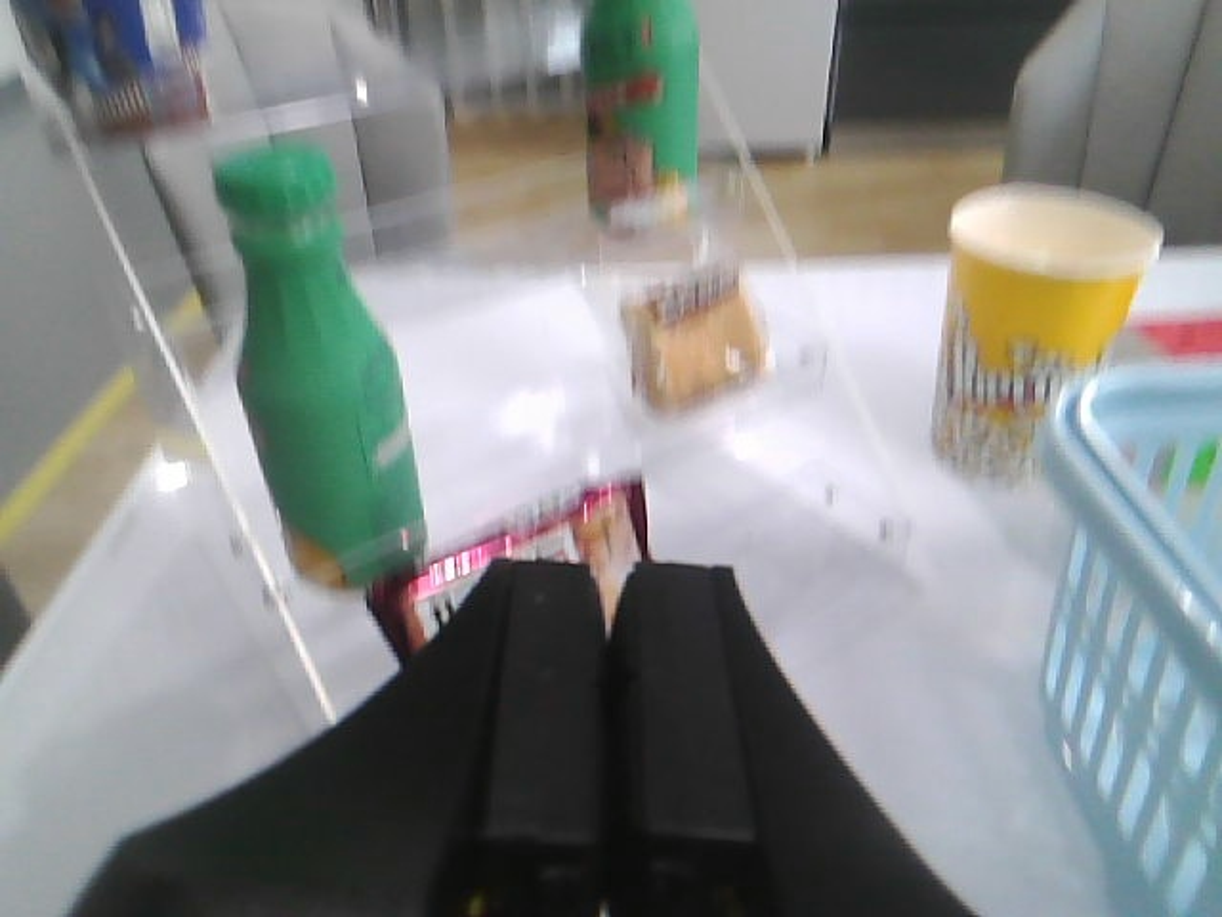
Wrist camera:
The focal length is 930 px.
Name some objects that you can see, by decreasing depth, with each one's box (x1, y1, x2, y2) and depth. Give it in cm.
- yellow cup: [932, 183, 1163, 481], 53.9 cm
- brown snack packet: [622, 266, 768, 411], 52.4 cm
- green bottle: [582, 0, 699, 214], 49.3 cm
- light blue plastic basket: [1043, 365, 1222, 917], 37.8 cm
- green bottle: [214, 145, 426, 586], 37.5 cm

